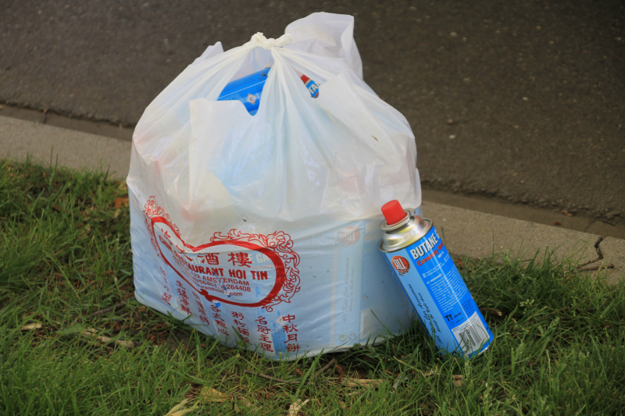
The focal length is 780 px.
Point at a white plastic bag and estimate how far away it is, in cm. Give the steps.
Position in the image: (273, 196)
Endpoints: (266, 355), (289, 25)
Apparent span = sqrt((289 - 266)^2 + (355 - 25)^2) = 331 px
Actual span: about 36.2 cm
Depth = focal length * actual span / apparent span = 780 * 36.2 / 331 = 85.3 cm
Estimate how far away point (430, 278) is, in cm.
83.2
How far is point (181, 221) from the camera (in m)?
0.84
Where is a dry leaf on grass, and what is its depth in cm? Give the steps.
Position in the image: (105, 339)
Endpoints: (80, 332), (132, 346)
Apparent span = sqrt((132 - 80)^2 + (346 - 332)^2) = 54 px
Actual span: about 6.3 cm
Depth = focal length * actual span / apparent span = 780 * 6.3 / 54 = 91.0 cm
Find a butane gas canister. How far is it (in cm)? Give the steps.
Position in the image: (433, 283)
Endpoints: (386, 204), (475, 353)
Apparent span = sqrt((475 - 386)^2 + (353 - 204)^2) = 174 px
Actual span: about 18.7 cm
Depth = focal length * actual span / apparent span = 780 * 18.7 / 174 = 83.8 cm
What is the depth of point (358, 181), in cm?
84.1
